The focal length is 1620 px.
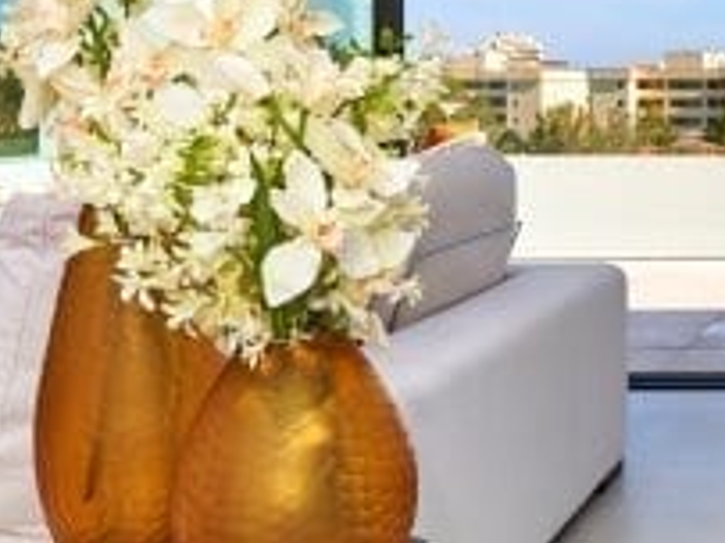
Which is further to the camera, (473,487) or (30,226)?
(473,487)

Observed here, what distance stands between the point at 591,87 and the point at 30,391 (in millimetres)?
5534

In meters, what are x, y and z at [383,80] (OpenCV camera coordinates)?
(0.02, -0.15, 1.30)

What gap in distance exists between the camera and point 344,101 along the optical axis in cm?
127

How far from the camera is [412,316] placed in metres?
2.90

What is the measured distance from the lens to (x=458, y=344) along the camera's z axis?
270cm

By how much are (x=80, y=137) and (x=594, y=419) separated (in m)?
2.48

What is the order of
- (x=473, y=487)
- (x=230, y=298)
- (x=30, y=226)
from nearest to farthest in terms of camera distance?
(x=230, y=298), (x=30, y=226), (x=473, y=487)

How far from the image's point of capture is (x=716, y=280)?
22.6ft

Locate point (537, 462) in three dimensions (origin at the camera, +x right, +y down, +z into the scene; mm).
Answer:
(337, 359, 3085)

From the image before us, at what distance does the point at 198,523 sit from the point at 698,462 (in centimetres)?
304

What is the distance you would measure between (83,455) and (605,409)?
2.49 meters

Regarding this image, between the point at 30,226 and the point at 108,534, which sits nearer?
the point at 108,534

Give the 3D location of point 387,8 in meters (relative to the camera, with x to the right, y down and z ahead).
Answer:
(0.08, -0.82, 5.07)

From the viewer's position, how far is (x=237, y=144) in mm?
1244

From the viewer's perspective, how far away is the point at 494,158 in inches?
137

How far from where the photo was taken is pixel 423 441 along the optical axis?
7.59 feet

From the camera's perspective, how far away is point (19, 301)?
70.5 inches

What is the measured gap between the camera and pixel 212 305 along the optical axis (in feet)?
4.19

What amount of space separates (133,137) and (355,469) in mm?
311

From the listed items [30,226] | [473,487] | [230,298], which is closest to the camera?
[230,298]

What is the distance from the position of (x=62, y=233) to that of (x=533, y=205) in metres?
5.10
